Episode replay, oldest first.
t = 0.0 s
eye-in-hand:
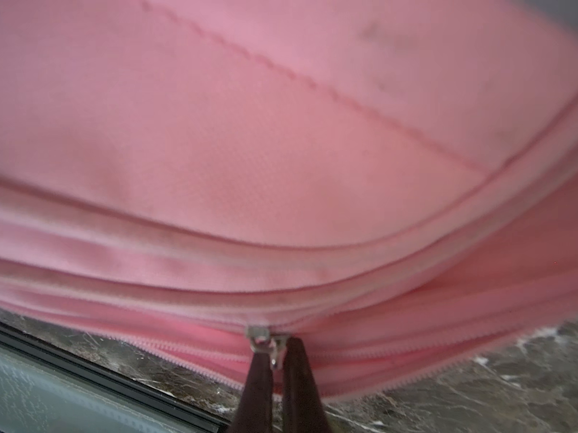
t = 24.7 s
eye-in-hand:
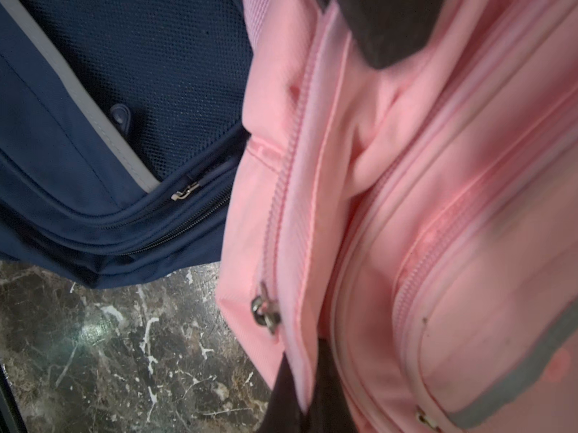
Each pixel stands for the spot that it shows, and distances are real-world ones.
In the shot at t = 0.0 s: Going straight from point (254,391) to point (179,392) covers 265 mm.
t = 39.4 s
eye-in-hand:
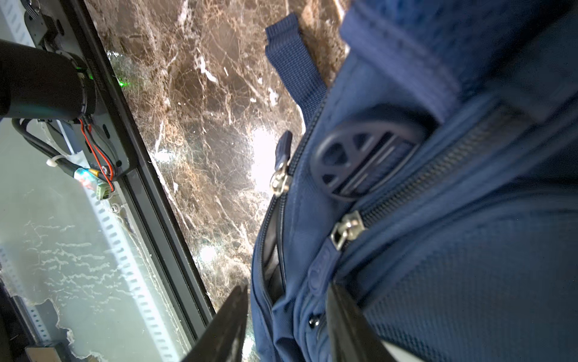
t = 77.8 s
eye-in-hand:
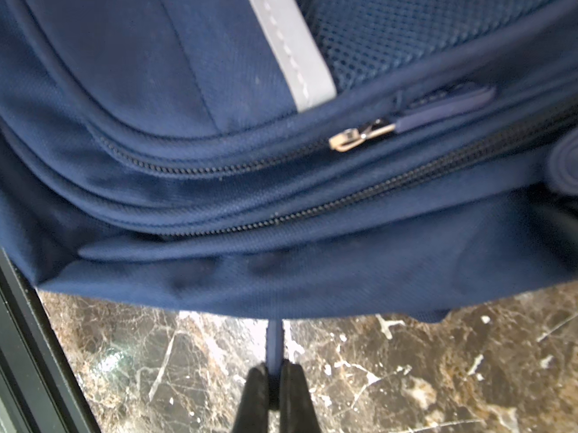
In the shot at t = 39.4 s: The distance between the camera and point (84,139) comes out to 241 mm.
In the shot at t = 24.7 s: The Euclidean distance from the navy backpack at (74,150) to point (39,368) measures 201 mm.
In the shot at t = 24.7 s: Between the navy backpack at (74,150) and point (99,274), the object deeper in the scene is point (99,274).
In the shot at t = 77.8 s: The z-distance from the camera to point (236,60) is 74 mm.
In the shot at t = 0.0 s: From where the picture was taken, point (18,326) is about 267 mm away.
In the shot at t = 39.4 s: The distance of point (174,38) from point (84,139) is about 166 mm.
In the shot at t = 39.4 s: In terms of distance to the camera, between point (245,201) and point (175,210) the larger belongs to point (175,210).
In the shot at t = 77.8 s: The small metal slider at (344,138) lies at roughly 77 mm from the camera.
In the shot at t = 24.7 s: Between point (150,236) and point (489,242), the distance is 175 mm.
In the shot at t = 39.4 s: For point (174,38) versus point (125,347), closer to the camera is point (174,38).
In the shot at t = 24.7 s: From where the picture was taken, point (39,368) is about 229 mm away.
